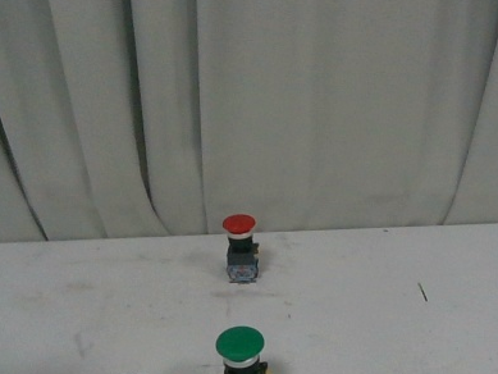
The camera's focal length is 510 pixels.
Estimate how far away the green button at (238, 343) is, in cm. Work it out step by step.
Physical size ≈ 3.6 cm
Edge pixels: (216, 343), (263, 343)
Apparent size = 263 − 216 = 47 px
Distance = focal length × physical size / apparent size = 510 × 3.6 / 47 = 39.1 cm
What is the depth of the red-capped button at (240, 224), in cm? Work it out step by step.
Physical size ≈ 3.7 cm
Edge pixels: (223, 224), (255, 224)
Apparent size = 255 − 223 = 32 px
Distance = focal length × physical size / apparent size = 510 × 3.7 / 32 = 59.0 cm
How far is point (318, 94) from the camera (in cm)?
60.3
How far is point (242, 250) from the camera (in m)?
0.595
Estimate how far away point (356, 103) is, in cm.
60.8
